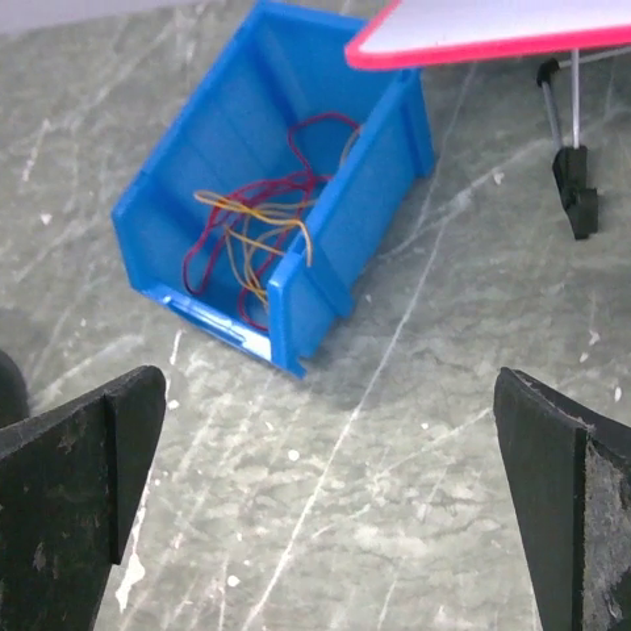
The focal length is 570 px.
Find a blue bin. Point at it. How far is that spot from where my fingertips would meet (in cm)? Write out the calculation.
Where the fingertips would meet: pixel (327, 384), depth ≈ 14.9 cm
Blue bin: pixel (279, 79), depth ≈ 47.0 cm
Forward = object depth − fingertip depth = 47.0 − 14.9 = 32.1 cm
Right of the fingertips ≈ -5.2 cm
Down from the fingertips ≈ -21.1 cm
Total distance = √(forward² + right² + down²) = √(32.1² + (-5.2)² + (-21.1)²) = 38.8 cm
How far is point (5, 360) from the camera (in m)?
0.52
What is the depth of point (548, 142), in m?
0.45
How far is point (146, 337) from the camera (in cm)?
48.8
